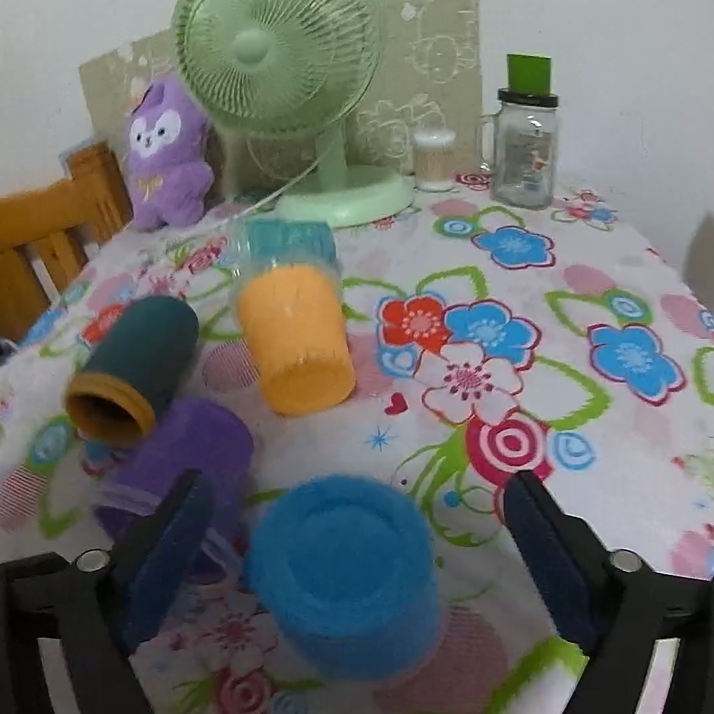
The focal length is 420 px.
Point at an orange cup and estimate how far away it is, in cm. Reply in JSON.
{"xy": [291, 319], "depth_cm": 23.0}
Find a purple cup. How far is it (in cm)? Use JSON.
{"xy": [197, 432], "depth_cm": 18.0}
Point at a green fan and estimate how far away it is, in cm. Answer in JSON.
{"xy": [279, 33], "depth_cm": 26.6}
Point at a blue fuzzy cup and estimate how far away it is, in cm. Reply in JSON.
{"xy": [340, 557], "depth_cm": 10.8}
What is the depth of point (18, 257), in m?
0.617
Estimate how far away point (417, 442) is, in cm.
22.9
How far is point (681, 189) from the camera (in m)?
0.518
